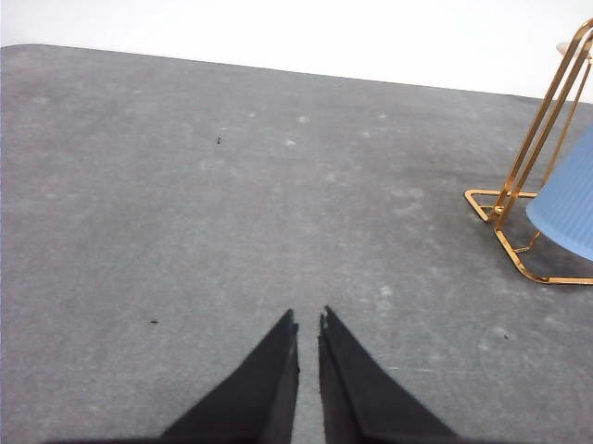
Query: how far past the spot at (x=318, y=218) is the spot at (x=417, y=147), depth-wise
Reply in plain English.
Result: The spot at (x=417, y=147) sits 14.7 centimetres further back.
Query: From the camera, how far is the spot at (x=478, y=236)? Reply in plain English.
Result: 36.6 centimetres or so.
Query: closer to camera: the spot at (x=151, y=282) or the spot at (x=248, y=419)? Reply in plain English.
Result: Looks like the spot at (x=248, y=419).
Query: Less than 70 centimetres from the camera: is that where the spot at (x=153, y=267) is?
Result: Yes
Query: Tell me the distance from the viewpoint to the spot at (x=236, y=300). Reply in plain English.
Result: 27.1 centimetres from the camera.
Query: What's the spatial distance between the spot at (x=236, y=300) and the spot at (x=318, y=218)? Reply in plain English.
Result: Just about 11.6 centimetres.
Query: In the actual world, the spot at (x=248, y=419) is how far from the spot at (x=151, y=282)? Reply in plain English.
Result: Just about 22.2 centimetres.
